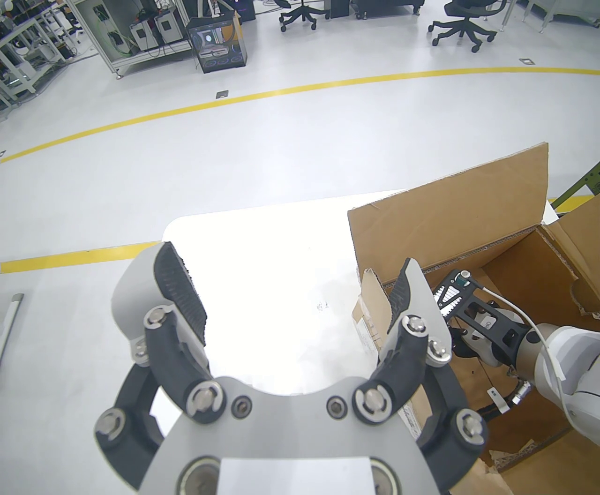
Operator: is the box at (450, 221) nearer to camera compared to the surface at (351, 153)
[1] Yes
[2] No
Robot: [1]
